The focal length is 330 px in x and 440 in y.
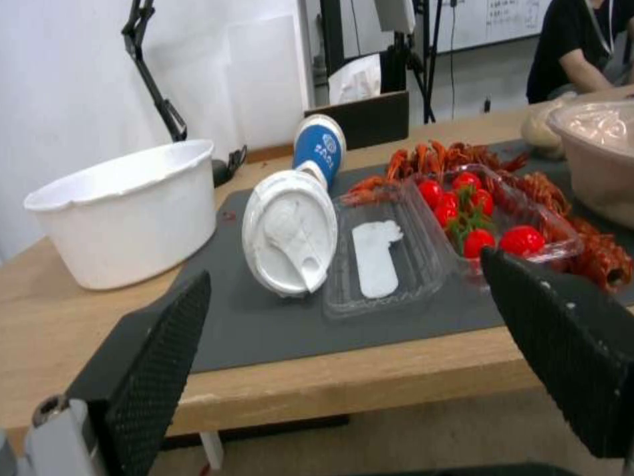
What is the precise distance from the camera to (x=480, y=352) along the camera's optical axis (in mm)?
227

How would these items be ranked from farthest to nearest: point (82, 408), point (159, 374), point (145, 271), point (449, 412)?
1. point (449, 412)
2. point (145, 271)
3. point (159, 374)
4. point (82, 408)

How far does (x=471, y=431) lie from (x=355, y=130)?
801mm

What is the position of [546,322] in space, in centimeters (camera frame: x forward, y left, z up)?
(8.5, -6.0, -1.7)

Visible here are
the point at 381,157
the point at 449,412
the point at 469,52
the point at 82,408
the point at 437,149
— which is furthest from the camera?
the point at 469,52

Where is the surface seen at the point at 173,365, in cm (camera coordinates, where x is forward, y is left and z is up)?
(9.3, 4.1, -2.7)

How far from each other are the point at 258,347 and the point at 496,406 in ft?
3.554

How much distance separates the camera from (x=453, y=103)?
2788 millimetres

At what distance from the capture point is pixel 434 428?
103.8 centimetres

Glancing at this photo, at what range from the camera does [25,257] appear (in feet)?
1.736

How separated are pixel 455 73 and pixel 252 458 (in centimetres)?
266.6

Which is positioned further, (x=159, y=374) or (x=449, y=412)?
(x=449, y=412)

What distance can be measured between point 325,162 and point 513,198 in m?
0.248

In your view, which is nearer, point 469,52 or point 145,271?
point 145,271

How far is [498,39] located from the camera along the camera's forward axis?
8.080ft

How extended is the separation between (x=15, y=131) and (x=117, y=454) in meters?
1.067

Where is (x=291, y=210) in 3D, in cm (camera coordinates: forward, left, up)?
(28.5, 2.2, 1.7)

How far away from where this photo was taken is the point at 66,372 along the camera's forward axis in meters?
0.288

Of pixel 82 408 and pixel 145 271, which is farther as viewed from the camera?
pixel 145 271

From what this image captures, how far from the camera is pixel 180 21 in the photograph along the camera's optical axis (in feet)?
2.447

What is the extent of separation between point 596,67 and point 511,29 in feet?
2.970

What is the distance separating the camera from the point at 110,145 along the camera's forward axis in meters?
0.825

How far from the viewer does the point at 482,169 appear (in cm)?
41.1
